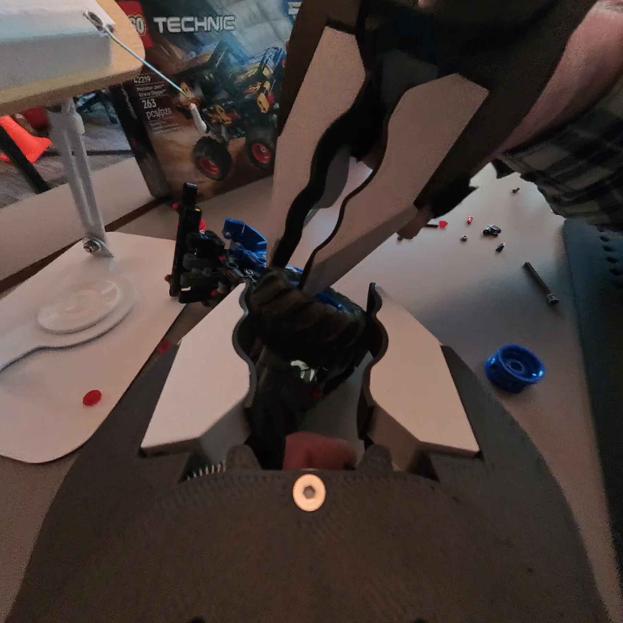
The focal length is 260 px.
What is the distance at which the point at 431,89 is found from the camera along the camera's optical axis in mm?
90

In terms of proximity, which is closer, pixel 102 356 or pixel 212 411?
pixel 212 411

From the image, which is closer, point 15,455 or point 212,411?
point 212,411

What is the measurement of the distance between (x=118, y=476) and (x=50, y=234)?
0.401m

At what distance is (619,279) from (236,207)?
429 mm

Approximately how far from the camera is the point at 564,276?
0.280 meters

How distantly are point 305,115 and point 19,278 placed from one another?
34.1 centimetres

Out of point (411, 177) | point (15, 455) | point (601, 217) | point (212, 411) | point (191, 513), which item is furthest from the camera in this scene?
point (601, 217)

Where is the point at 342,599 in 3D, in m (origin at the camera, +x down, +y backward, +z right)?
(0.042, -0.038, 0.004)

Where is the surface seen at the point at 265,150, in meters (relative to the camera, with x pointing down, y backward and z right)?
(-0.244, -0.397, -0.070)

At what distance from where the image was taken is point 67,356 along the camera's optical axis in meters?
0.207

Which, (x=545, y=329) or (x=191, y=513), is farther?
(x=545, y=329)

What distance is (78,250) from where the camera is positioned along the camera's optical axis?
29.4 cm

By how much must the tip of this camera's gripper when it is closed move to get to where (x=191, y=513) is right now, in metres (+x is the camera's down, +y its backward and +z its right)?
(0.051, 0.105, -0.021)

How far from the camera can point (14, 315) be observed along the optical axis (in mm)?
231

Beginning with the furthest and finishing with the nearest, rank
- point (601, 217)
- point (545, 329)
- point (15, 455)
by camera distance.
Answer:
point (545, 329) > point (601, 217) > point (15, 455)

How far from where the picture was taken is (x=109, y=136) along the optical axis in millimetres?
2584

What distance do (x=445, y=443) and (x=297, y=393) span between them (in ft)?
0.241

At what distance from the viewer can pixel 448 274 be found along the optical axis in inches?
11.07

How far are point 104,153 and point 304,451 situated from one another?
3.230 m

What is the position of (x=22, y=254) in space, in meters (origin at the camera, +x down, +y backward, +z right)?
(-0.064, -0.293, -0.324)

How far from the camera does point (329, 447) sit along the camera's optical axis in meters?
0.111

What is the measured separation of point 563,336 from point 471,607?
0.277 meters

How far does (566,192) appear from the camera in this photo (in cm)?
18.9

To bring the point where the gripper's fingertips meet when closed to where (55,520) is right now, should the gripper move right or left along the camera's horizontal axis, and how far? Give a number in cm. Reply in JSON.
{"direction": "left", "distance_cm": 4.8}

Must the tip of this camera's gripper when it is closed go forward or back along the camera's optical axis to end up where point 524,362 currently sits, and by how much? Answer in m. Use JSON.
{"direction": "forward", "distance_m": 0.047}

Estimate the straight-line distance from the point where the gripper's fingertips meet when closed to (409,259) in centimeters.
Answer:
18.7
